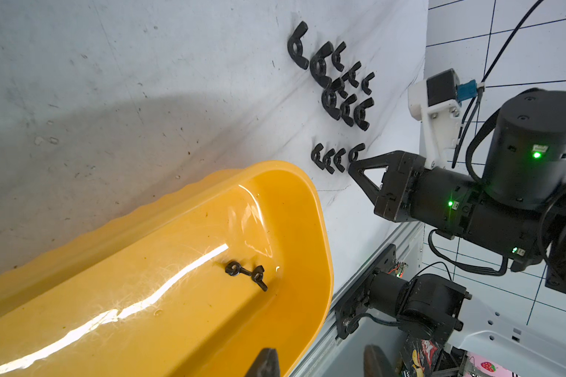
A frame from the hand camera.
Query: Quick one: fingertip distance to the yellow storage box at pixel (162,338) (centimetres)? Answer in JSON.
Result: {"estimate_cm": 15}
